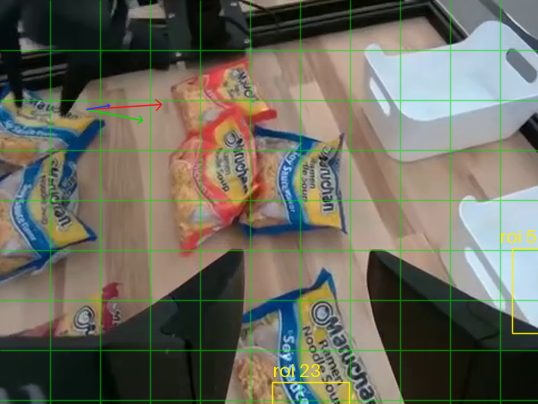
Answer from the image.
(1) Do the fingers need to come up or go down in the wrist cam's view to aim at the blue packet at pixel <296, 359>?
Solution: Move down in the image.
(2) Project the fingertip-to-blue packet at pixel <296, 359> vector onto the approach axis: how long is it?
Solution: 13.8 cm more.
